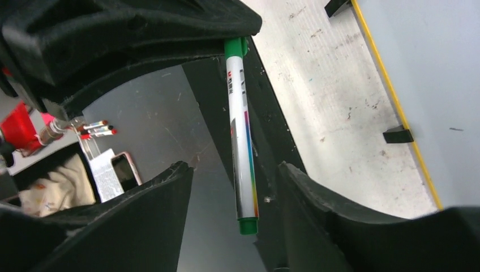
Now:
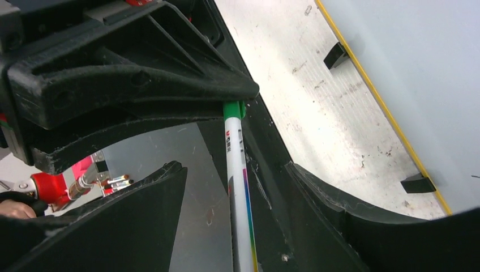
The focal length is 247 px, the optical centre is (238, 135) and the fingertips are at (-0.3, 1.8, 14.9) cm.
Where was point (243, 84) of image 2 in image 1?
[244, 18]
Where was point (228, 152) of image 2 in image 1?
[230, 94]
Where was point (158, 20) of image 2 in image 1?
out of view
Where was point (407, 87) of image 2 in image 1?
[405, 41]
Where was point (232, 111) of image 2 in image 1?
[233, 48]
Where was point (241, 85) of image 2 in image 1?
[243, 20]
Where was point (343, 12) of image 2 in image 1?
out of view
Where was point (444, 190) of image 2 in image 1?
[421, 141]
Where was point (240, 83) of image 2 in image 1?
[241, 17]
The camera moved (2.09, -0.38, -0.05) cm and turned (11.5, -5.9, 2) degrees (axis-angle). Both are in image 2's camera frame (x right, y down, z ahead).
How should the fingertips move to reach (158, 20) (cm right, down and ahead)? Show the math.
In image 1: out of view, so can't triangulate
Depth by eye ≈ 14.2 cm
Right of the camera = (x − centre x) × depth ÷ focal length = (158 − 238) × 14.2 ÷ 247 = -4.6 cm
Down from the camera = (y − centre y) × depth ÷ focal length = (20 − 135) × 14.2 ÷ 247 = -6.6 cm
From the fingertips = (right, down, depth) − fingertips = (-4.6, -6.6, 14.2) − (-0.3, 1.8, 14.9) = (-4.3, -8.4, -0.7) cm
Would the fingertips close on that exact spot? no
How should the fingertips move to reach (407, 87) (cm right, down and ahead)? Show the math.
In image 1: (405, 41)
Lens distortion: small
Without the rotation = (405, 41) rotated by (-11.5, 5.9, -2) degrees = (431, 83)
Shift in x = 431 − 407 = 24 px
Pixels from centre = 431 − 238 = 193 px
Depth = (focal length × move right − pixels from centre × move ahead) ÷ shift = (247 × 2.09 − 193 × (-0.05)) ÷ 24 = (516.23 − (-9.65)) ÷ 24 = 525.88 ÷ 24 = 21.9 cm
Right of the camera ≈ 15.3 cm
Down from the camera ≈ -4.3 cm
From the fingertips = (right, down, depth) − fingertips = (15.3, -4.3, 21.9) − (-0.3, 1.8, 14.9) = (15.6, -6.1, 7.0) cm
Would the fingertips close on that exact spot? no
